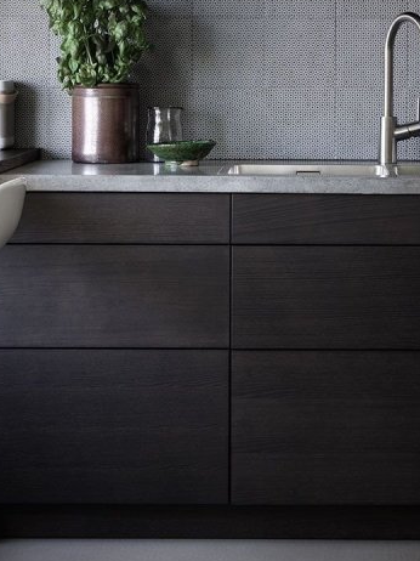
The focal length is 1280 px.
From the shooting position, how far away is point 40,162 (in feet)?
13.3

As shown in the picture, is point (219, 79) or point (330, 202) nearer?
point (330, 202)

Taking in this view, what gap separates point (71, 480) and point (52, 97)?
125 centimetres

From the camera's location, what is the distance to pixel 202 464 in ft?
11.7

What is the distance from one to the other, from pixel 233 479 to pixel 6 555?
63cm

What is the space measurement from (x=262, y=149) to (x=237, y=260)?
0.70 meters

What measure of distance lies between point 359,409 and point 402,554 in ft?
1.29

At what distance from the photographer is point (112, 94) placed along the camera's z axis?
382 cm

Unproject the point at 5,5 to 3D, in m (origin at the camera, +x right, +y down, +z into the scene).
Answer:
(-0.66, -0.88, 4.10)

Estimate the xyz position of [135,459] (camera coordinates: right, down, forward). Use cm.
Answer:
(-20, 48, 357)

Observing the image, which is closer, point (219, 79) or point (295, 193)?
point (295, 193)

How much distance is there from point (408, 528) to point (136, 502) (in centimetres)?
75

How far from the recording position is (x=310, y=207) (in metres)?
3.45

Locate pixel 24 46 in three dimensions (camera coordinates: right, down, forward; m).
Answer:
(-0.60, -0.75, 4.12)

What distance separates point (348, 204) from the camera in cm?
344

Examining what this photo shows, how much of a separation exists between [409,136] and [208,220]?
0.77 meters

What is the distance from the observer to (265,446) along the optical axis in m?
3.54

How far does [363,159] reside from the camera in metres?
4.06

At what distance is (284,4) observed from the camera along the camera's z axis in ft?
13.2

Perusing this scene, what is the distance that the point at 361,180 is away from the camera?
342 cm
